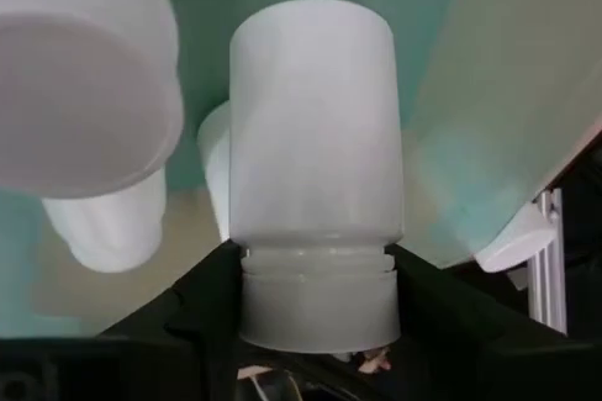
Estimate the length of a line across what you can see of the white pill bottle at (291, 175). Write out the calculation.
Physical span ~ 4.0 cm
Edges: (231, 175), (401, 175)
Apparent span = 401 - 231 = 170 px
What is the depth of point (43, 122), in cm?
6.2
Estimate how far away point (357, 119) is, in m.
0.086
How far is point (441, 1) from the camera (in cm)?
15.2
